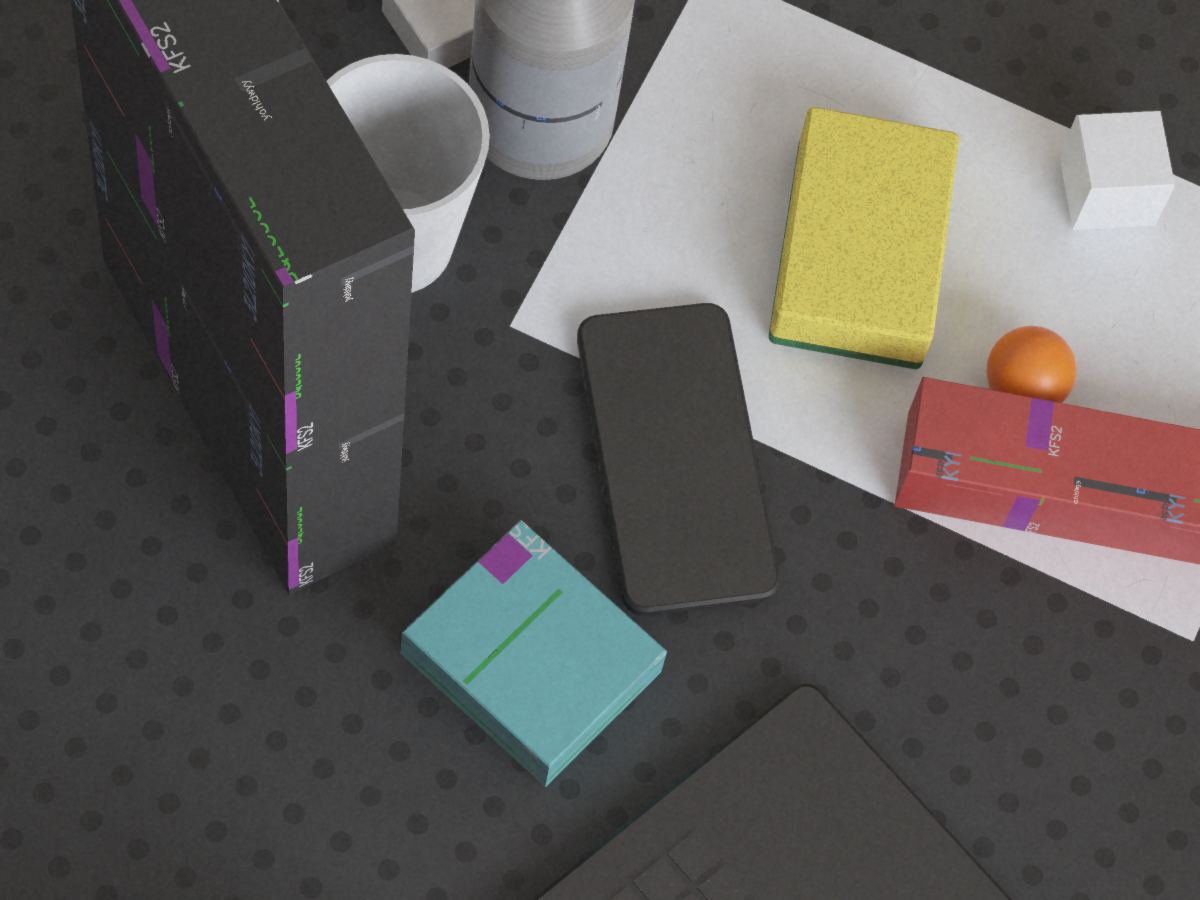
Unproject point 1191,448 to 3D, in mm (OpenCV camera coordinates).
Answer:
(257, -1, 1418)

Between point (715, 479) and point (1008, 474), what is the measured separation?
0.128 m

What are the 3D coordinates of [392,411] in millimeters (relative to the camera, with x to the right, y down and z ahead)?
(-82, -15, 1282)

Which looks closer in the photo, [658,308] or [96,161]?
[96,161]

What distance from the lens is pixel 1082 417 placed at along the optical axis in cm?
142.0

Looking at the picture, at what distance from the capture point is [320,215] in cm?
114.8

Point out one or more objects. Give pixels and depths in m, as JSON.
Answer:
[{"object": "cube", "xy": [1116, 170], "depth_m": 1.473}, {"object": "ball", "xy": [1032, 364], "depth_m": 1.430}]

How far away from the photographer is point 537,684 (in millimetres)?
1363

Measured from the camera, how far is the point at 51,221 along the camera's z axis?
1464 millimetres

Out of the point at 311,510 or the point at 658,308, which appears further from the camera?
the point at 658,308

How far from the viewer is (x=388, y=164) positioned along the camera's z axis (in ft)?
4.802

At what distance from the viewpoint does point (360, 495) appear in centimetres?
134.2

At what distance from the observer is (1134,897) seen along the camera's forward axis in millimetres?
1375

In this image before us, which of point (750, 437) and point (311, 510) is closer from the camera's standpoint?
point (311, 510)

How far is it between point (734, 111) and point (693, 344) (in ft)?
0.418

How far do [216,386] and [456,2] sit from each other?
0.847 feet

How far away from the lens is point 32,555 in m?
1.398

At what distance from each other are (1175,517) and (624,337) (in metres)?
0.255
